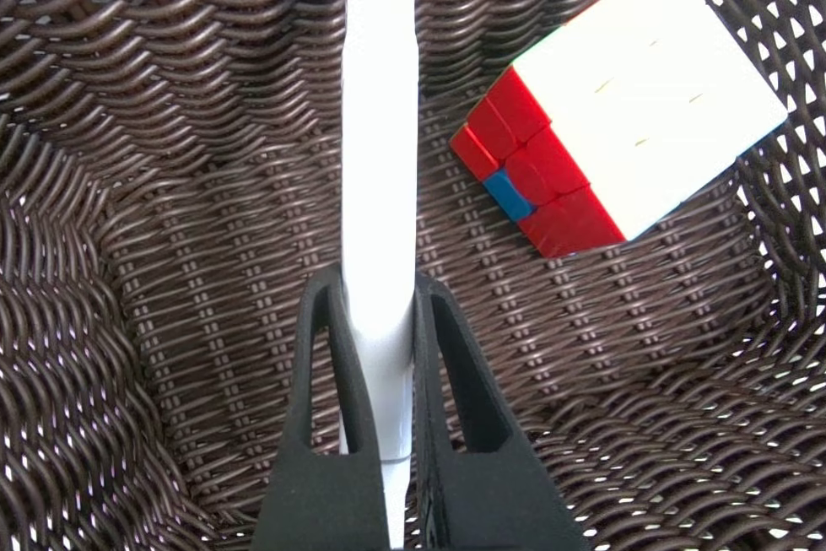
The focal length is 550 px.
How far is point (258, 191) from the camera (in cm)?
20.1
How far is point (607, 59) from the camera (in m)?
0.14
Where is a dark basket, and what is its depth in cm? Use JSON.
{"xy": [68, 222], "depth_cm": 18.3}
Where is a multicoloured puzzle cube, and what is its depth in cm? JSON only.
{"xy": [619, 115], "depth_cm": 14.2}
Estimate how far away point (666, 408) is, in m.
0.18
